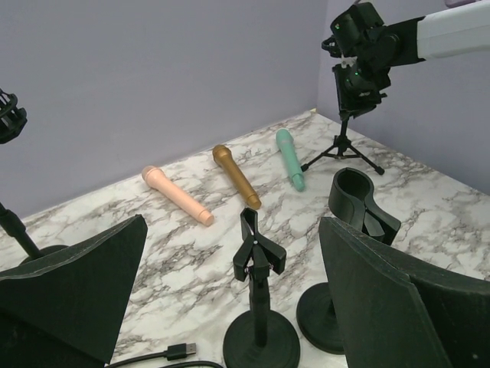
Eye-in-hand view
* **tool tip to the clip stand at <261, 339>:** 31.3 centimetres
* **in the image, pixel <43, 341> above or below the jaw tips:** below
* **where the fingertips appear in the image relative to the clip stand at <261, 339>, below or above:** above
